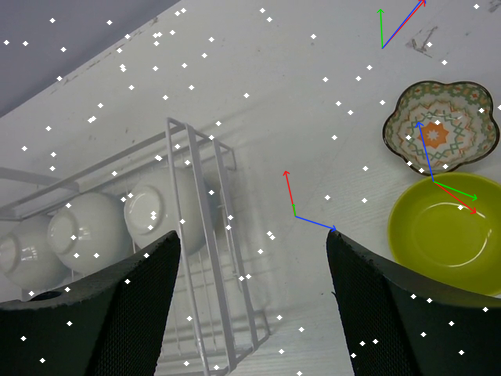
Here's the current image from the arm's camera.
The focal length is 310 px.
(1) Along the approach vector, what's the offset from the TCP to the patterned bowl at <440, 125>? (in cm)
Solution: 18.2cm along the approach axis.
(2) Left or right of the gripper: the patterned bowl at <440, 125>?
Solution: From what I can see, right.
